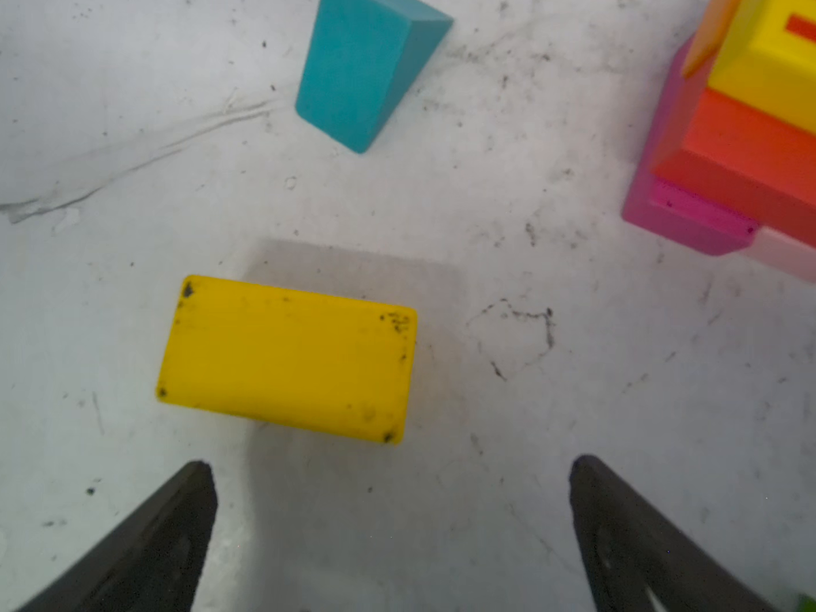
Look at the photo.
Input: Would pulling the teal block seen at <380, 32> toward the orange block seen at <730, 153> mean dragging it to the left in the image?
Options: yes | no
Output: no
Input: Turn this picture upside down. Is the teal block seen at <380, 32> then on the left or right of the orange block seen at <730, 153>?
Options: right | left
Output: right
